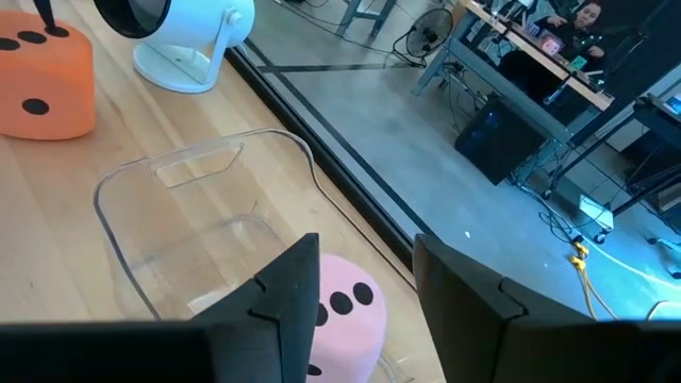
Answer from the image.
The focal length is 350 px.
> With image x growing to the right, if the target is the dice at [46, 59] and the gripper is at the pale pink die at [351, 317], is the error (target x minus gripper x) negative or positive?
negative
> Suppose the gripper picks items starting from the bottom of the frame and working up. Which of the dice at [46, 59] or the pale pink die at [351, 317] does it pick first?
the pale pink die
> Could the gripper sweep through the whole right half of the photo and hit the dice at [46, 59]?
no
